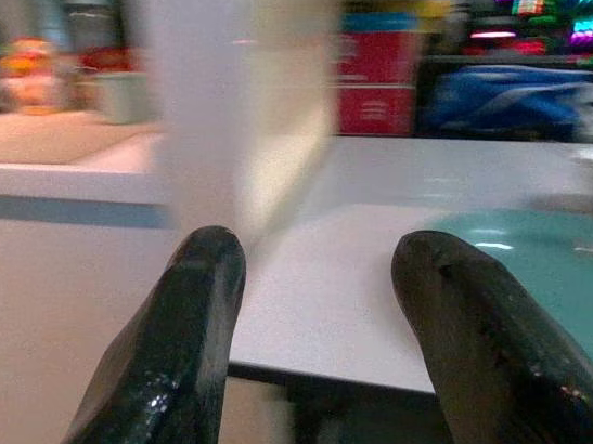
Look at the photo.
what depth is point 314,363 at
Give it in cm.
28.7 cm
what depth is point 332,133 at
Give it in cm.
87.9 cm
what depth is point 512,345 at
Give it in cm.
6.1 cm
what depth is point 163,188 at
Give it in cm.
40.3 cm
